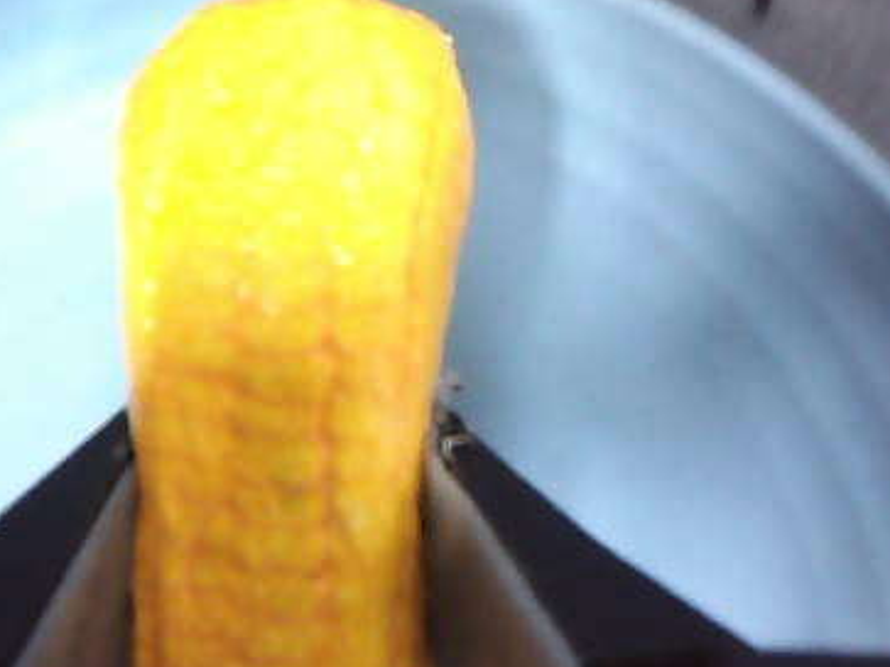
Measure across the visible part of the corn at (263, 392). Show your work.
Physical size ≈ 3.2 cm
Edge pixels: (131, 392), (435, 392)
Apparent size = 435 - 131 = 304 px
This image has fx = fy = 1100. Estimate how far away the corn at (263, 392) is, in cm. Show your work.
Depth = focal length × physical size / apparent size = 1100 × 3.2 / 304 = 11.6 cm
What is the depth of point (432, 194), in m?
0.116
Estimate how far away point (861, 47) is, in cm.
15.0
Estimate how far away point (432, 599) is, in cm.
11.3
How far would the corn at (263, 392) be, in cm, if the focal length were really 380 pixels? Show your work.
Depth = focal length × physical size / apparent size = 380 × 3.2 / 304 = 4.0 cm
